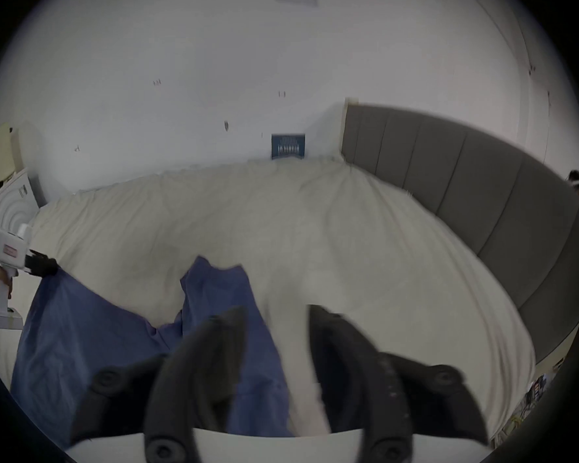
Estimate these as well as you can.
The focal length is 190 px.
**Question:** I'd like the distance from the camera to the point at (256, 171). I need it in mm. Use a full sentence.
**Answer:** From where the picture was taken, the point at (256, 171) is about 683 mm away.

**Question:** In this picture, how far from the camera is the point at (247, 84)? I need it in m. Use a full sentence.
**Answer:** The distance from the camera to the point at (247, 84) is 0.669 m.

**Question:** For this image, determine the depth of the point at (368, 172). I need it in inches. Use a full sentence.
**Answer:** Measured from the camera, the point at (368, 172) is 25.7 in away.

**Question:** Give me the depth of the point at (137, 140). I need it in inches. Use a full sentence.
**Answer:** The z-distance from the camera to the point at (137, 140) is 25.7 in.

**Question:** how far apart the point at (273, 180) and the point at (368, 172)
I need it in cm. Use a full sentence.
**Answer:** The distance of the point at (273, 180) from the point at (368, 172) is about 36.8 cm.

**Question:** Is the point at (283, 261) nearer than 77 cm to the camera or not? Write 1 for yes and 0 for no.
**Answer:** 1

